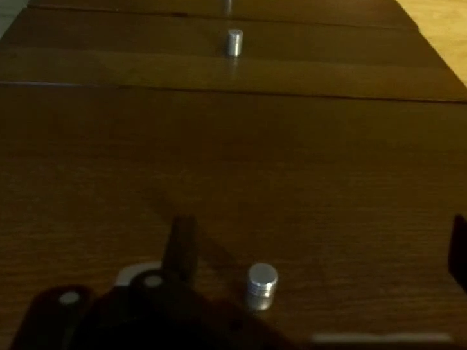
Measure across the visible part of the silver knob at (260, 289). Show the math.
Physical size: about 2.0 cm
Edge pixels: (259, 312), (263, 263)
Apparent size = sqrt((263 - 259)^2 + (312 - 263)^2) = 49 px
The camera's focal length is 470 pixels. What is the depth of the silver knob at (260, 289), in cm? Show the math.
Depth = focal length * physical size / apparent size = 470 * 2.0 / 49 = 19.2 cm
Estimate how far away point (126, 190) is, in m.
0.239
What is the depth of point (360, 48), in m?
0.394
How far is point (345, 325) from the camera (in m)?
0.190
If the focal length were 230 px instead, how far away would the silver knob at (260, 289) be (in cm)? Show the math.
Depth = focal length * physical size / apparent size = 230 * 2.0 / 49 = 9.4 cm
